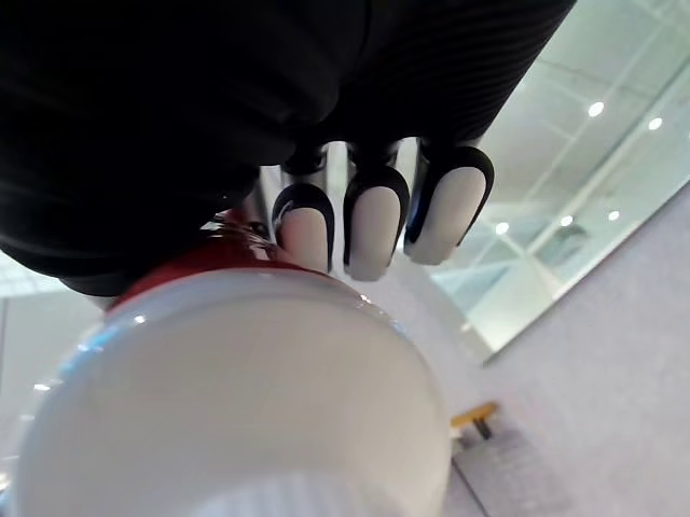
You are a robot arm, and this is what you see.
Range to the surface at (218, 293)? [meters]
It's roughly 0.060 m from the lens.
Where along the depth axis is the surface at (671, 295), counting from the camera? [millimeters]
I'd estimate 364 mm.
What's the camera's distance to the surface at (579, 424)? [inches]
Roughly 18.4 in.
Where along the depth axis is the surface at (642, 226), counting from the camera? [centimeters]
Somewhere near 38.2 cm.
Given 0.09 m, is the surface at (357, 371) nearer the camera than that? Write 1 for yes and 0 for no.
1
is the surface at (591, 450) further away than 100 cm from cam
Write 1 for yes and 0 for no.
0
